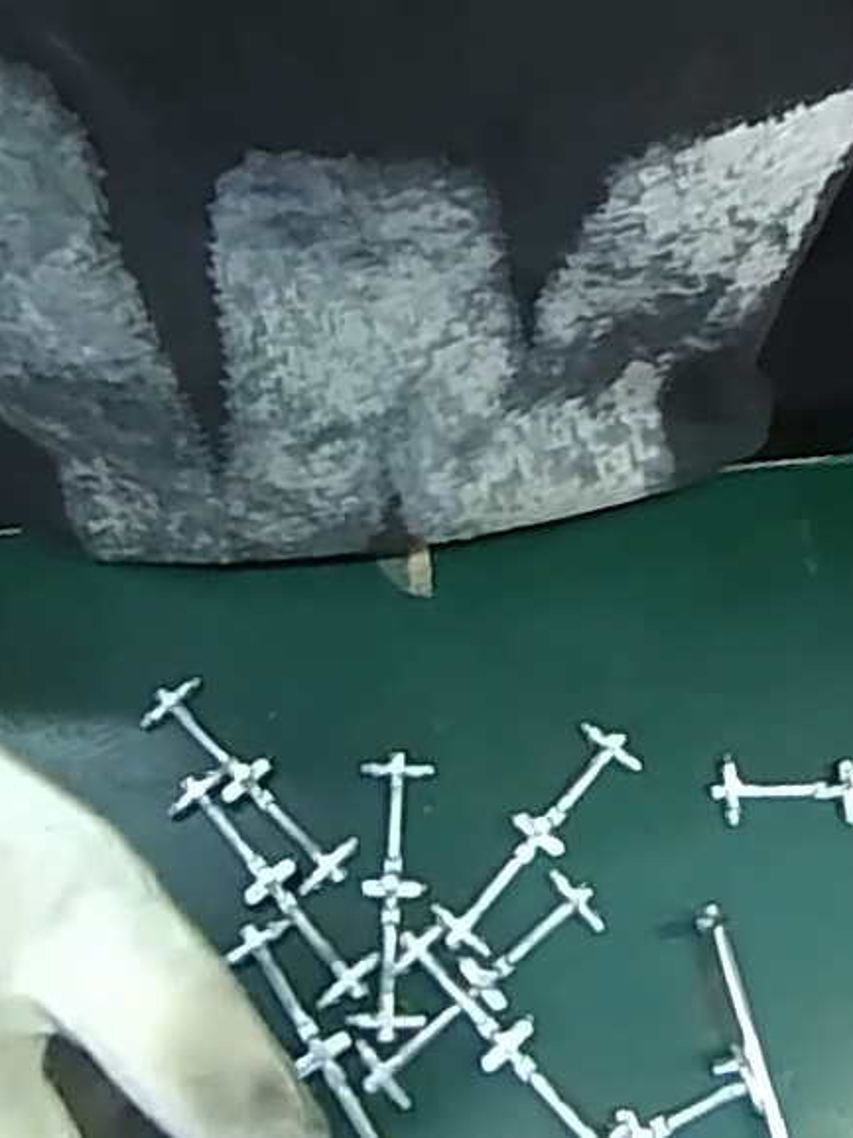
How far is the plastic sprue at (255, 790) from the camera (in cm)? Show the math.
Opposite edges: (157, 689), (342, 880)
Real span ~ 7.1 cm
Span in pixels = sqrt((342 - 157)**2 + (880 - 689)**2) = 266 px
Focal length ~ 1210 px
Distance from the camera = focal length * real span / span in pixels = 1210 * 7.1 / 266 = 32.3 cm
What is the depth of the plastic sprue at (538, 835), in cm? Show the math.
Opposite edges: (623, 733), (442, 928)
Real span ~ 7.0 cm
Span in pixels = sqrt((623 - 442)**2 + (928 - 733)**2) = 266 px
Distance from the camera = focal length * real span / span in pixels = 1210 * 7.0 / 266 = 31.8 cm
